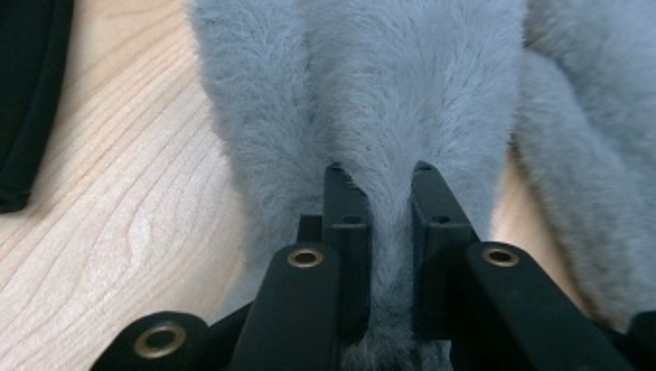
**Question:** In this photo, does the surface at <35, 341> lie less than 0.08 m from the point the shot was taken from? (Y/N)
**Answer:** N

**Question:** the depth at the surface at <53, 259> (meters)?
**Answer:** approximately 0.141 m

**Question:** How far does the camera sit from the surface at <93, 70> (meters)?
**Answer:** approximately 0.167 m

**Question:** For this image, determine the depth of the surface at <616, 313>. I need it in meters.
**Answer:** approximately 0.132 m

**Question:** I want to know how far the surface at <213, 354> is from the camera. I need it in meters.
**Answer:** approximately 0.062 m

**Question:** what depth is the surface at <45, 85> at
I need it in meters.
**Answer:** approximately 0.152 m

**Question:** How far from the camera would you say the surface at <109, 244> is (meters)?
**Answer:** approximately 0.144 m

